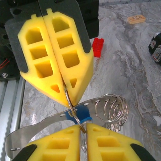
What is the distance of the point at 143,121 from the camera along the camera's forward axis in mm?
272

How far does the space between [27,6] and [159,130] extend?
301 millimetres

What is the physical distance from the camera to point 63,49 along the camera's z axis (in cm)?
8.6

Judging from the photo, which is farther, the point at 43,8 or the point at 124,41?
the point at 124,41

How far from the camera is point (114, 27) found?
477mm

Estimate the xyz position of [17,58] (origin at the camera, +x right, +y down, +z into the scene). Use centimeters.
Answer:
(-4.1, -1.5, 8.6)

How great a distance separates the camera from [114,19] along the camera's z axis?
0.509m

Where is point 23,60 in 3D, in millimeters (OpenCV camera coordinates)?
(-37, -13, 85)

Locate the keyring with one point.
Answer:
[72,109]

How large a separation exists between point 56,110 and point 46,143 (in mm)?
233

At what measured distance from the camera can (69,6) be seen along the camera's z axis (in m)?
0.088

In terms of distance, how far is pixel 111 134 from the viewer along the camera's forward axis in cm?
7.3

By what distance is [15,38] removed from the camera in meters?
0.086

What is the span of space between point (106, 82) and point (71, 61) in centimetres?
25.4

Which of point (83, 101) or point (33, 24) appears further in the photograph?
point (83, 101)

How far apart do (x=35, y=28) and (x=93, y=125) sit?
7.5cm

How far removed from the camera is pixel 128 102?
11.81 inches

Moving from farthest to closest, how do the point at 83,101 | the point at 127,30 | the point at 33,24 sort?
the point at 127,30, the point at 83,101, the point at 33,24

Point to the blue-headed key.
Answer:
(82, 115)
